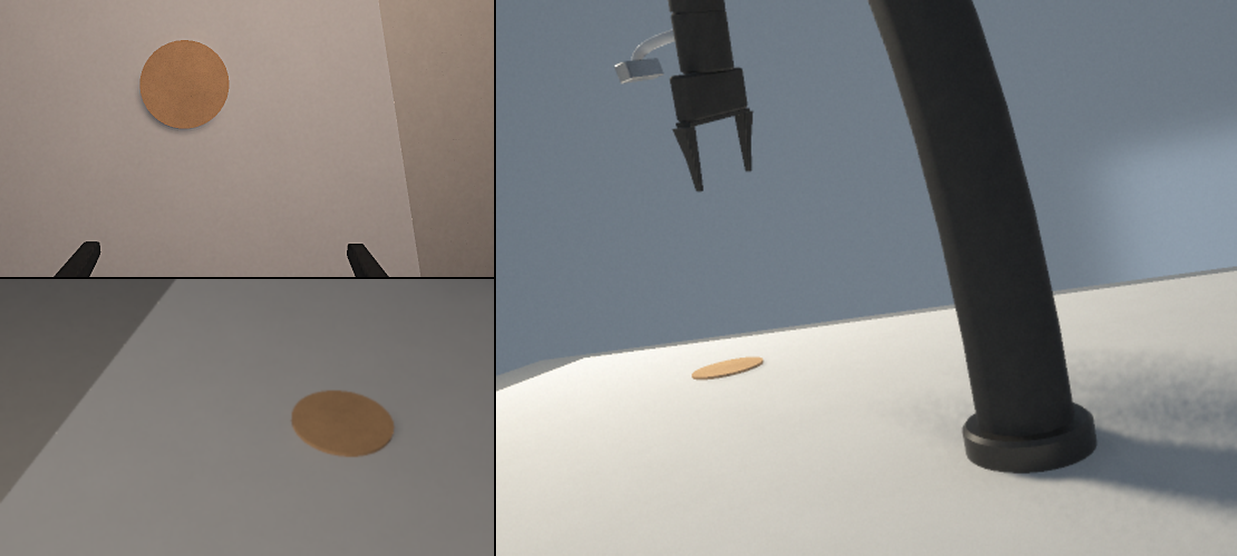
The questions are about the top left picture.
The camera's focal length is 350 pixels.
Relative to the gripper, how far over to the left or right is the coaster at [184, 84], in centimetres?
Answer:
It comes to 5.2 centimetres to the left.
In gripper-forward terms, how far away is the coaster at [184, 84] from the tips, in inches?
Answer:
That'd be 10.2 inches.
